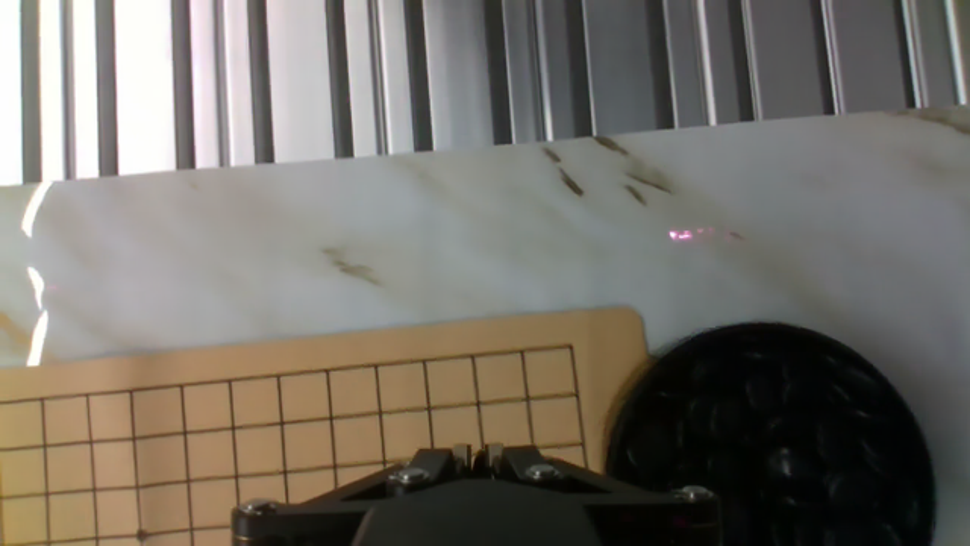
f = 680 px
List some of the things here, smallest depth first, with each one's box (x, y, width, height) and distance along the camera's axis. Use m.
1. black round bowl: [606, 323, 329, 223]; 0.281 m
2. wooden go board: [0, 309, 646, 237]; 0.329 m

